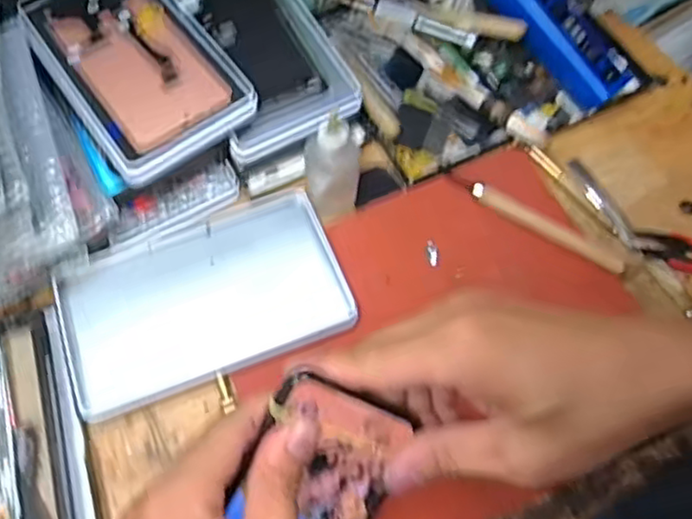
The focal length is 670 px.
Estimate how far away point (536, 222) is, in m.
0.458
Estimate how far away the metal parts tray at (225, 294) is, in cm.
45.8
